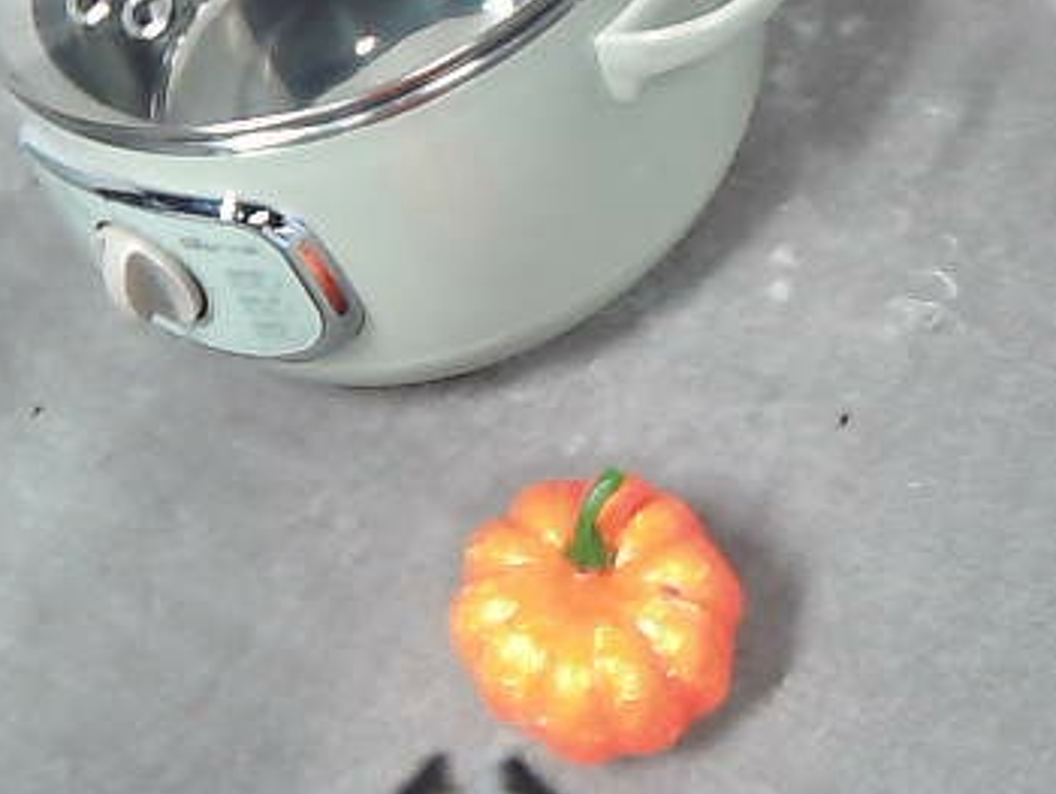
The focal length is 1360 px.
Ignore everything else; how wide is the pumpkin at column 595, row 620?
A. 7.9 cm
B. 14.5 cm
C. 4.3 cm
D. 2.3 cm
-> A
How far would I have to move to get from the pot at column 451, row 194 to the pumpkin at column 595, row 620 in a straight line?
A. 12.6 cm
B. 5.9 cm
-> A
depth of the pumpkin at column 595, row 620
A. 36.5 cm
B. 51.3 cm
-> A
